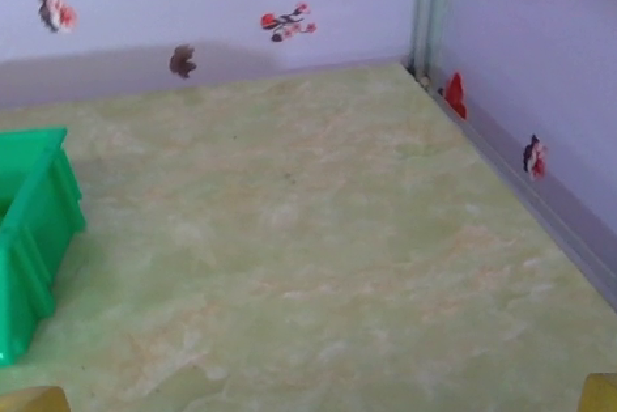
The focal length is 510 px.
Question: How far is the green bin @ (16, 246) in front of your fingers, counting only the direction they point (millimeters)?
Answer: ~193 mm

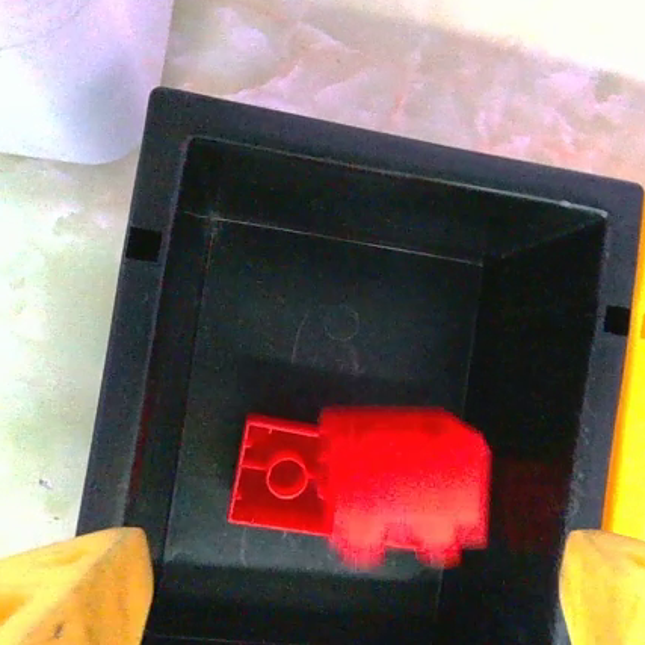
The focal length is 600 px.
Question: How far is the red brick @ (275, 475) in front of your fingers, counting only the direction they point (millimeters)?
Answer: ~69 mm

